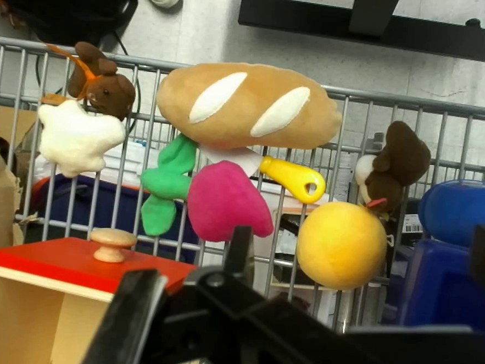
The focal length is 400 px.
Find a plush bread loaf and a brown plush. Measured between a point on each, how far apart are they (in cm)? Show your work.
Plush bread loaf: pixel (249, 104), depth ~ 28.2 cm
Brown plush: pixel (400, 160), depth ~ 29.2 cm
Difference across the image ~ 11.5 cm
Depth difference = 29.2 - 28.2 = 1.0 cm
Distance = sqrt(difference across the image**2 + depth difference**2) = sqrt(11.5**2 + 1.0**2) = 11.5 cm
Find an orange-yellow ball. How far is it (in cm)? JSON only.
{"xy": [341, 246], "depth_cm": 28.2}
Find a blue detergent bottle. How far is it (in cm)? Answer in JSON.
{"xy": [468, 211], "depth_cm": 25.2}
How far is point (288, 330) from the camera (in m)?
0.089
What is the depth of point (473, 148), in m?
1.031
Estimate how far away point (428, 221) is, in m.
0.297
